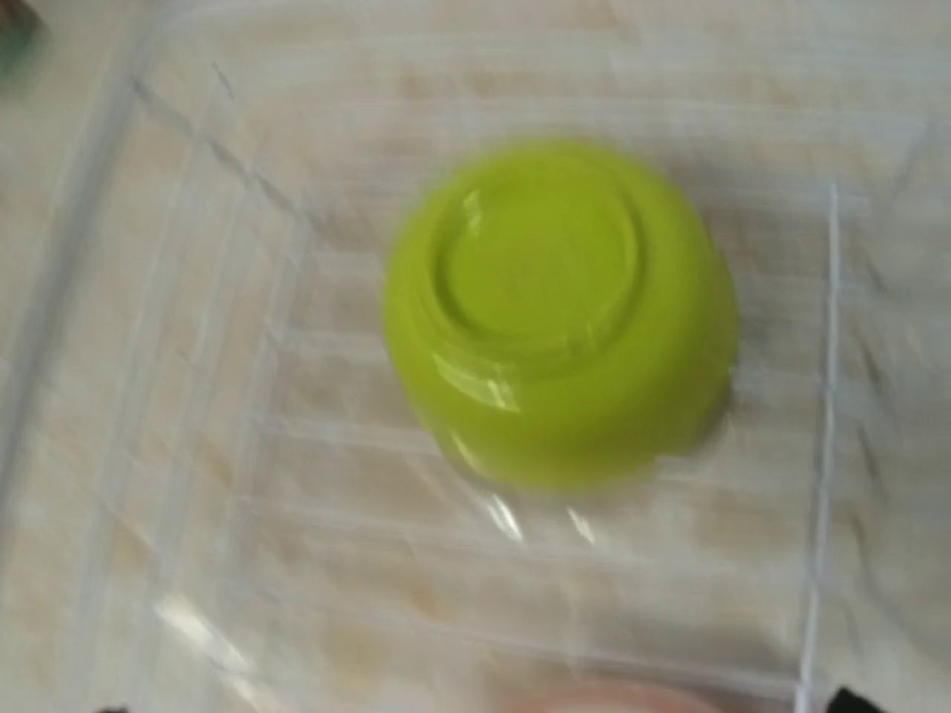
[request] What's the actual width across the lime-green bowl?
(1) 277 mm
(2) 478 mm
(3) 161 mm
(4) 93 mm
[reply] (4) 93 mm
